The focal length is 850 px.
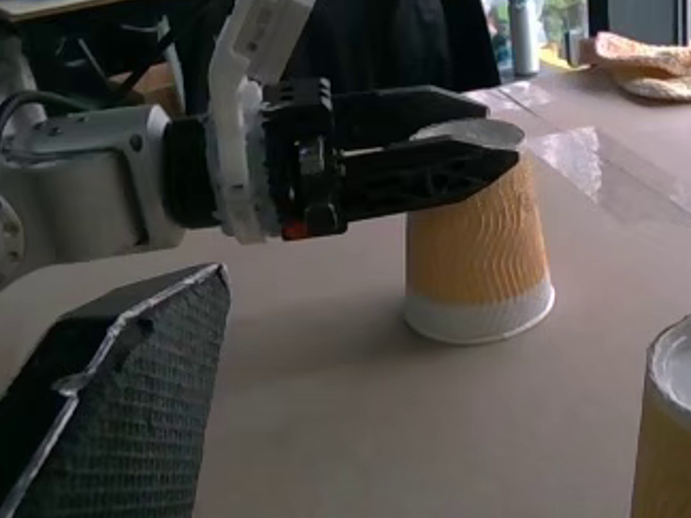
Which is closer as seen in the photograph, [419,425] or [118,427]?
[118,427]

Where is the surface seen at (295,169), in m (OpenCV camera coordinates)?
(-0.019, -0.036, 0.336)

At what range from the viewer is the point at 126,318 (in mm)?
81

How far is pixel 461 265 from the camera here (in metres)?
0.369

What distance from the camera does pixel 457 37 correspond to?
1.075 m

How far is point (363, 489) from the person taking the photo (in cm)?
31.8

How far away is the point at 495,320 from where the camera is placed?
37.7 cm

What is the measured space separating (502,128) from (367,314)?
0.120 metres

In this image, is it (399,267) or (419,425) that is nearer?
(419,425)

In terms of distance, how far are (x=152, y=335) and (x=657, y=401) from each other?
0.510 feet

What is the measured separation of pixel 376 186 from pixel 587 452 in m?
0.130

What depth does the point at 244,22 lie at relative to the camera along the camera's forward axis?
0.312m

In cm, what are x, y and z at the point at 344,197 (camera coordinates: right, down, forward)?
(0.0, -2.5, 33.6)

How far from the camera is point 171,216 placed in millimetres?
358

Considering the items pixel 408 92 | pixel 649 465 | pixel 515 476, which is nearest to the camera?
pixel 649 465

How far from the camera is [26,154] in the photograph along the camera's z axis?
346mm

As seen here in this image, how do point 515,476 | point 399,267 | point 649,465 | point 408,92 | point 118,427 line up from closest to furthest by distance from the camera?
1. point 118,427
2. point 649,465
3. point 515,476
4. point 408,92
5. point 399,267

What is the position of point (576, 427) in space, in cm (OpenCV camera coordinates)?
(9.0, 6.6, 32.3)

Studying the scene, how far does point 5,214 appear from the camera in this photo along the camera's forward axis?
336mm

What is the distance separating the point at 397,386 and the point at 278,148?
0.115 metres

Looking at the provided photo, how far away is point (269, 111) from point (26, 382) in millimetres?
269

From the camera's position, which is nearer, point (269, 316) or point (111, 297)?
point (111, 297)

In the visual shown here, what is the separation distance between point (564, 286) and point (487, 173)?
0.106m
